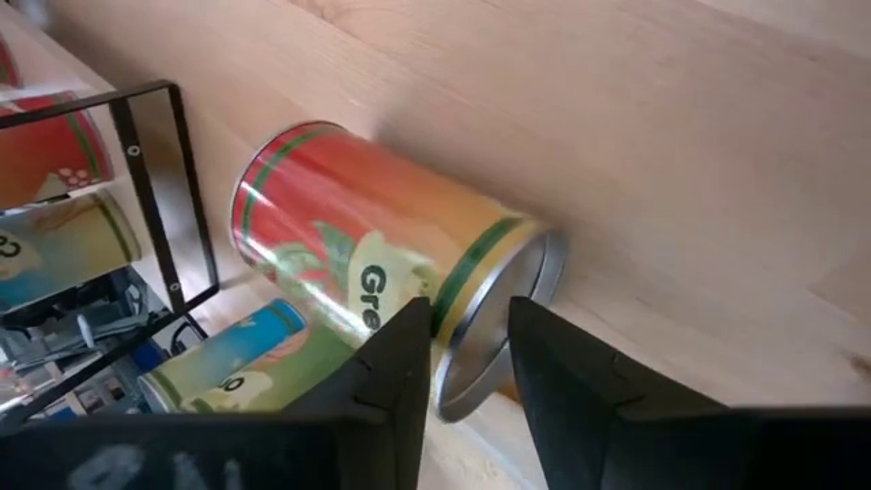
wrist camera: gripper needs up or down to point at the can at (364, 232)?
To point right at the can at (364, 232), the image-frame shift for the gripper is up.

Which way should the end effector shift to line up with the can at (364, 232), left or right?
To reach the can at (364, 232), the hand has to go left.

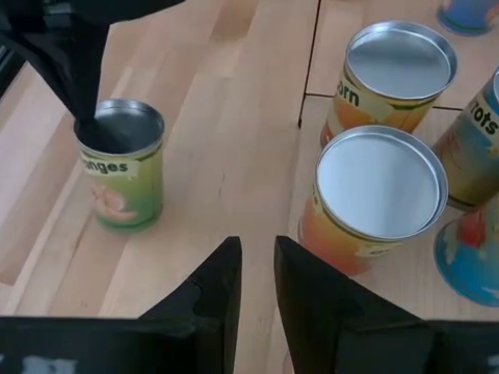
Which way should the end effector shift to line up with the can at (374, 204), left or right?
To reach the can at (374, 204), the hand has to go right.

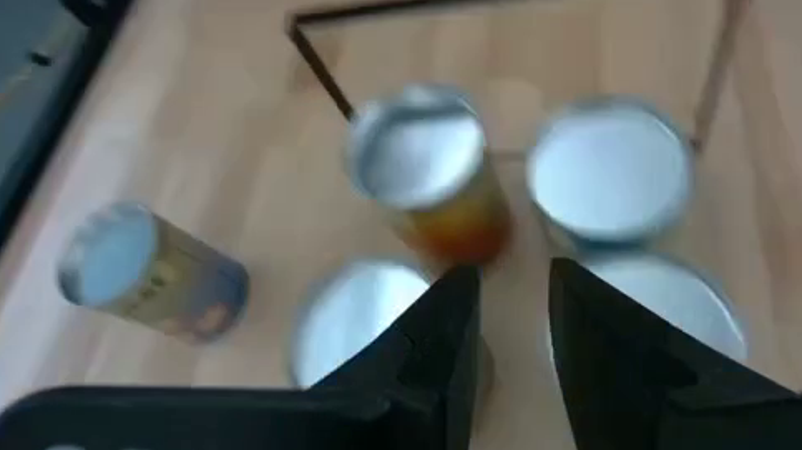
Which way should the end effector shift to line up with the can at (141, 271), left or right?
To reach the can at (141, 271), the hand has to go left.

